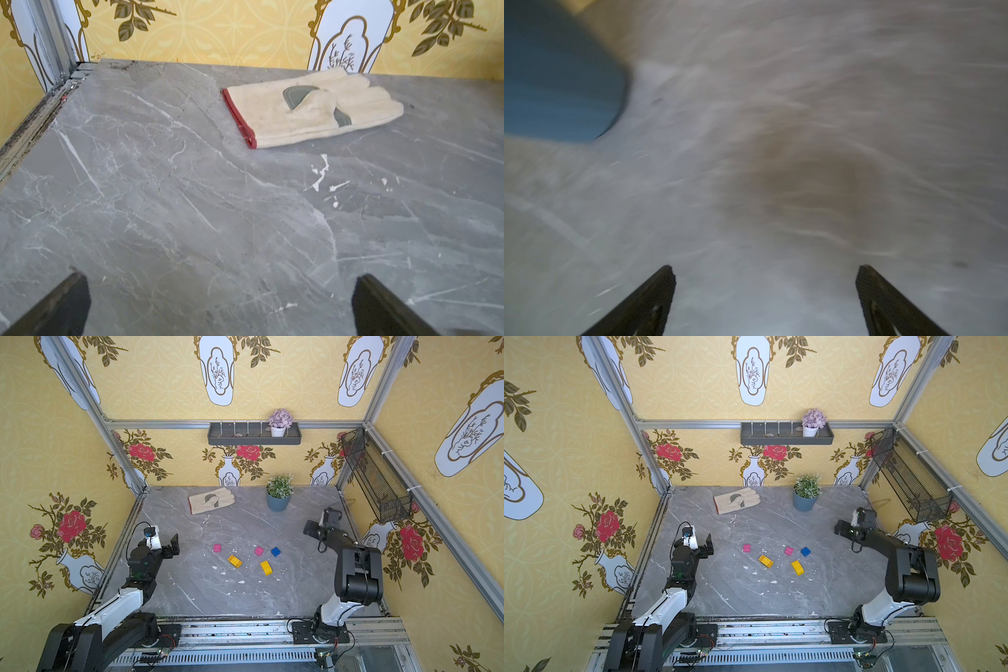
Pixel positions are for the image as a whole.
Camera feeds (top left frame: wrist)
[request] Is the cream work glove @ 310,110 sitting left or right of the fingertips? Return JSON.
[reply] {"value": "right"}
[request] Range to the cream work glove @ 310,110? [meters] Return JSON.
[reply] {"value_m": 0.383}
